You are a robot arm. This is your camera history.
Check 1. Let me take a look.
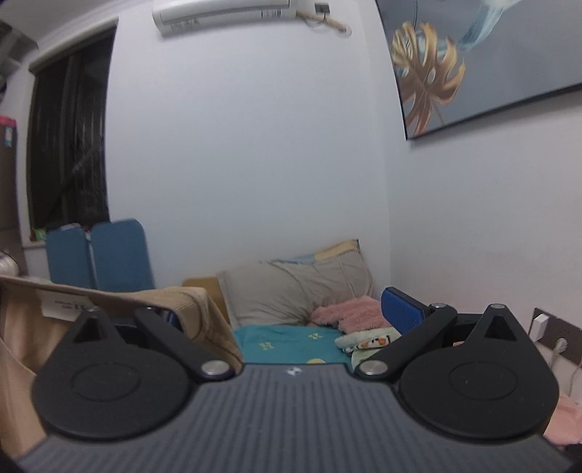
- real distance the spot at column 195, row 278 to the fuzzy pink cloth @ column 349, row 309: 77 cm.
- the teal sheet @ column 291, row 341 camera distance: 96 cm.
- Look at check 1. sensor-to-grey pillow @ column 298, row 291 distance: 114 cm.
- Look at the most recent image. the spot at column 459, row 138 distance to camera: 74 cm.
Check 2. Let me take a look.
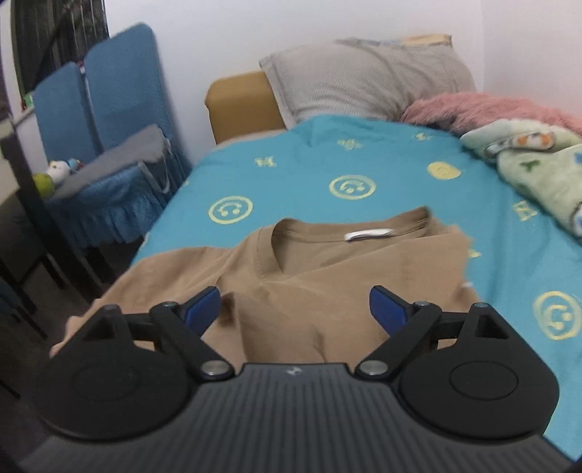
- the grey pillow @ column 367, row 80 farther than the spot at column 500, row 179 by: 26 cm.
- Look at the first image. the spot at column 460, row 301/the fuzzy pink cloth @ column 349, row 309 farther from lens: The fuzzy pink cloth @ column 349, row 309.
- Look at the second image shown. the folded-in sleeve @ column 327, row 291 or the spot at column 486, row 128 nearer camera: The folded-in sleeve @ column 327, row 291.
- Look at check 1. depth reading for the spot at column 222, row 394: 5 cm.
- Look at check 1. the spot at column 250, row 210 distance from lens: 131 cm.
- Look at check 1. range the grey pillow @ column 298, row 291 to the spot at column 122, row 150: 118 cm.
